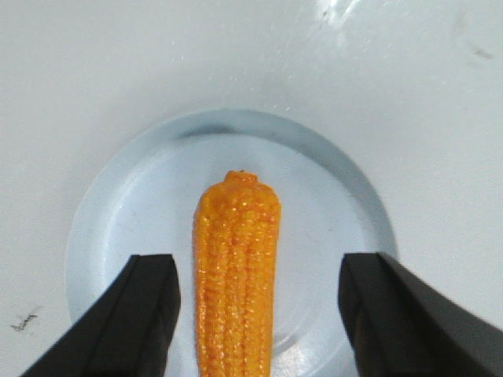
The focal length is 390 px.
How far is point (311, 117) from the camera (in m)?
0.222
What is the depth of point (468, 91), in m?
0.220
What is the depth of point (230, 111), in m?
0.207
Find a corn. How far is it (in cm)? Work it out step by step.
Pixel: (236, 217)
Edges: (195, 272), (273, 277)
Size in pixels = sqrt((273 - 195)**2 + (277 - 272)**2) = 78 px
Real size ~ 3.8 cm
Depth = focal length * real size / size in pixels = 390 * 3.8 / 78 = 19.0 cm
